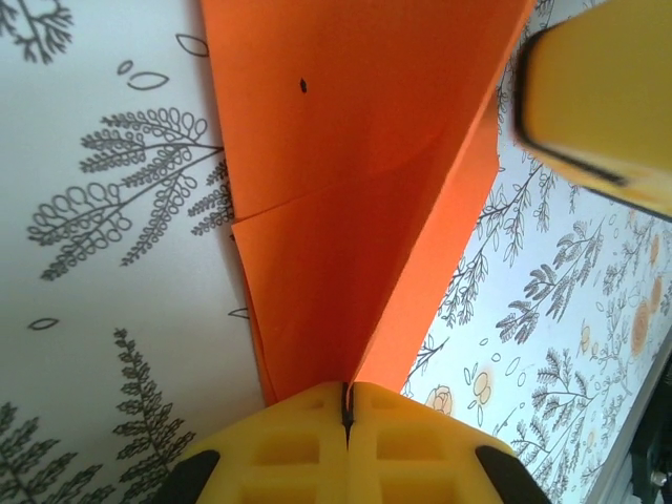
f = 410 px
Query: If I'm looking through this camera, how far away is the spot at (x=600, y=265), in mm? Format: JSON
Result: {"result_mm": 211}
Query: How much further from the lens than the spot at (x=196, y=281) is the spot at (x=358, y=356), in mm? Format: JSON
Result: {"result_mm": 23}
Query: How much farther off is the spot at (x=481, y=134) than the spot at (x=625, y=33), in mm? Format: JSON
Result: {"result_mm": 76}
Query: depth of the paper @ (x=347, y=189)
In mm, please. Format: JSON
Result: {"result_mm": 90}
